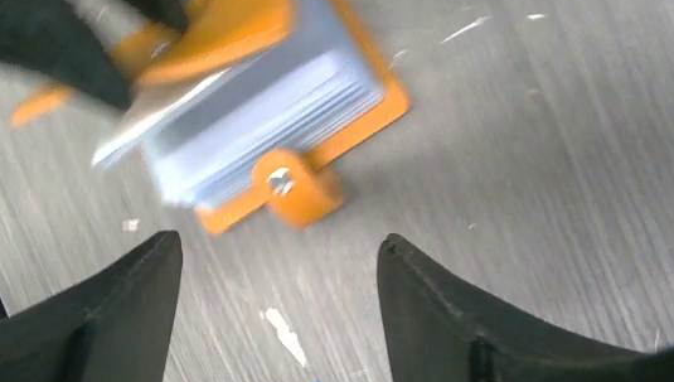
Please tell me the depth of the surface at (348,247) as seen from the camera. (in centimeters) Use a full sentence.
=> The surface at (348,247) lies at roughly 23.3 centimeters from the camera.
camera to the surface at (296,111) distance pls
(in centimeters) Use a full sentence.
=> Relative to the camera, the surface at (296,111) sits at a depth of 21.8 centimeters.
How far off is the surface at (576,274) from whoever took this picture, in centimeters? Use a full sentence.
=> Measured from the camera, the surface at (576,274) is 21.8 centimeters away.
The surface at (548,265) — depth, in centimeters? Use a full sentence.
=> Measured from the camera, the surface at (548,265) is 22.0 centimeters away.
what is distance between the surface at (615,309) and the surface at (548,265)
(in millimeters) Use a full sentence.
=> The real-world distance between the surface at (615,309) and the surface at (548,265) is approximately 29 millimeters.
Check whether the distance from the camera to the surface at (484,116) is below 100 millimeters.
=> no
